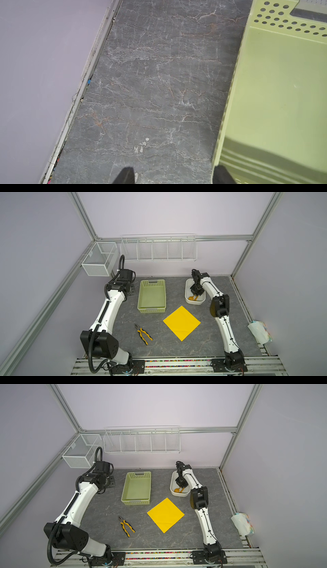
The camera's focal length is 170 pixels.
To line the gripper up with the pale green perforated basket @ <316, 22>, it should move 24.8 cm to the right and 4.5 cm up.
